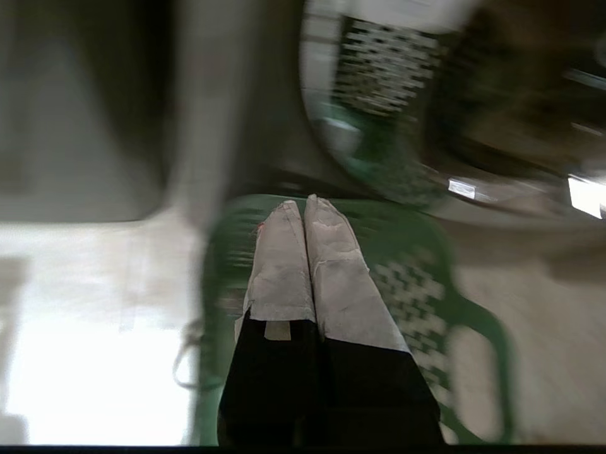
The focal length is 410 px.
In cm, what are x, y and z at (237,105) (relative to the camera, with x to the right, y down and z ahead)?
(-5.2, -9.5, 31.5)

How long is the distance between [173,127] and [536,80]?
0.321 m

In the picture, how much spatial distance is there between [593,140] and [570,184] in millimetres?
76

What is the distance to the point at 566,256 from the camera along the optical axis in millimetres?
818

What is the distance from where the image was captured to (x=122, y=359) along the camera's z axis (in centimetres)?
60.7

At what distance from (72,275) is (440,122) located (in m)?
0.581

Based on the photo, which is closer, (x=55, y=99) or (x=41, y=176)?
(x=55, y=99)

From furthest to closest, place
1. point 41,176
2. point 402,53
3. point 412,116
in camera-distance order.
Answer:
point 41,176
point 412,116
point 402,53

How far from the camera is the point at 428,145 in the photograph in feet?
1.109

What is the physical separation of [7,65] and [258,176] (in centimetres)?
23.2

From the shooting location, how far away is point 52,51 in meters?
0.274

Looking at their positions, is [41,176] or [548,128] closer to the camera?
[548,128]

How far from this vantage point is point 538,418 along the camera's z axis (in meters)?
0.770

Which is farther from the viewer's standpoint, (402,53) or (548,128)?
(548,128)

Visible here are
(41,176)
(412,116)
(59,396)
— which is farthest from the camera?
(59,396)

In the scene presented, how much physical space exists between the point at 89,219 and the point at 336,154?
0.452 m

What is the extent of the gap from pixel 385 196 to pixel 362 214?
0.060 m

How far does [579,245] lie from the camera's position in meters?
0.779

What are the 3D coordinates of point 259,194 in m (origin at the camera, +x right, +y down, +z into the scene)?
(-0.046, -0.034, 0.421)

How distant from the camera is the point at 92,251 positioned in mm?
637

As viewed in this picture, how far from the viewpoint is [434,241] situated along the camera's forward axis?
47.7cm

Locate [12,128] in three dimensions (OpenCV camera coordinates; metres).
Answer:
(-0.271, -0.092, 0.358)

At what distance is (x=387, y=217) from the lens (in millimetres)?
497
